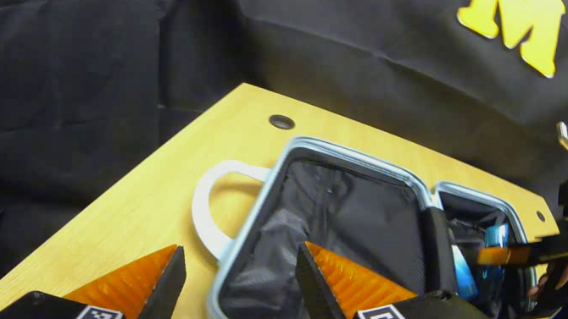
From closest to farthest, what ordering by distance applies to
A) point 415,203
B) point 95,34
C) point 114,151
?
point 415,203, point 95,34, point 114,151

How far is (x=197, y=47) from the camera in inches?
23.33

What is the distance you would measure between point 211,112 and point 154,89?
27.2 cm

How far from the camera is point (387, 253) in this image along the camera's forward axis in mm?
267

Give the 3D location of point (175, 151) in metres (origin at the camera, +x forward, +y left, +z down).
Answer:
(0.338, 0.143, -0.011)

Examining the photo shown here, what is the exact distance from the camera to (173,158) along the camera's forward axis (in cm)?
32.4

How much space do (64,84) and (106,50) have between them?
0.462ft

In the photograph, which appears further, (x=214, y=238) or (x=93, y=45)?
(x=93, y=45)

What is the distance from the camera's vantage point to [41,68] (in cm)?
39.9

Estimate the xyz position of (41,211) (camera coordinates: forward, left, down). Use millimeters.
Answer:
(579, 734, 208)

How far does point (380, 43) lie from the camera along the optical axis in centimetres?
51.4

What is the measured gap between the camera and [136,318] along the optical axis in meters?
0.07

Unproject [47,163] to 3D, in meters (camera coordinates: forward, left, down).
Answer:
(0.529, 0.630, 0.030)

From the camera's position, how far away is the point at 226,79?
64.6cm

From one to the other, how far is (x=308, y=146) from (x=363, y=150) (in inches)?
7.86

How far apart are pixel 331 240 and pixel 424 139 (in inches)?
18.93

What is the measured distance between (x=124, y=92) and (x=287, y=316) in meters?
0.64

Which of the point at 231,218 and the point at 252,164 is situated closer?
the point at 231,218

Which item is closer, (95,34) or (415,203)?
(415,203)

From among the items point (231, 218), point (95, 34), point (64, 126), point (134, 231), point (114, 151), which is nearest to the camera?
point (134, 231)

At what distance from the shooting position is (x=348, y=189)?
13.46 inches

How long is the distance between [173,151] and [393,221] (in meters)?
0.30

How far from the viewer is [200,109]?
69.0 cm
